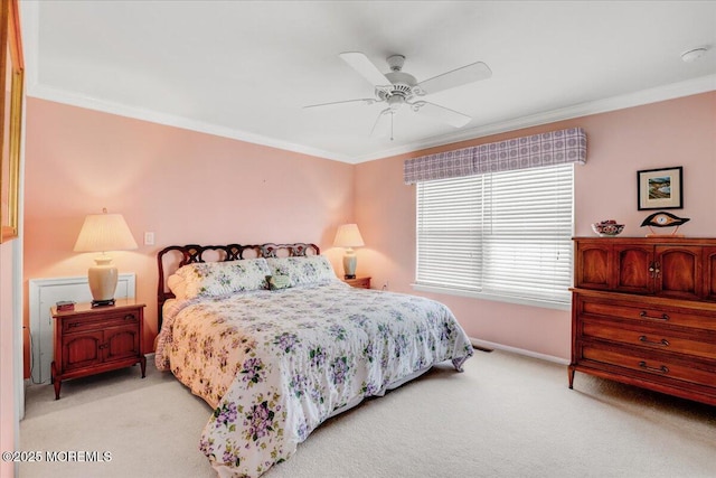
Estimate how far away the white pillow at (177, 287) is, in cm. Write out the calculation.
Endpoints: (176, 274), (176, 298)
Real size ≈ 23.3 cm
Size in the image = 298 - 274 = 24 px
Focal length ≈ 350 px
Distance from the camera = focal length * real size / size in the image = 350 * 23.3 / 24 = 339.8 cm
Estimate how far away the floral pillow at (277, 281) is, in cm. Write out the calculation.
Endpoints: (267, 283), (290, 279)
Real size ≈ 25.3 cm
Size in the image = sqrt((290 - 267)^2 + (283 - 279)^2) = 23 px
Distance from the camera = focal length * real size / size in the image = 350 * 25.3 / 23 = 385.0 cm
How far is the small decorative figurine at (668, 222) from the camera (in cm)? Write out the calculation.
Endpoints: (641, 221), (689, 221)
Real size ≈ 38.2 cm
Size in the image = 689 - 641 = 48 px
Distance from the camera = focal length * real size / size in the image = 350 * 38.2 / 48 = 278.5 cm
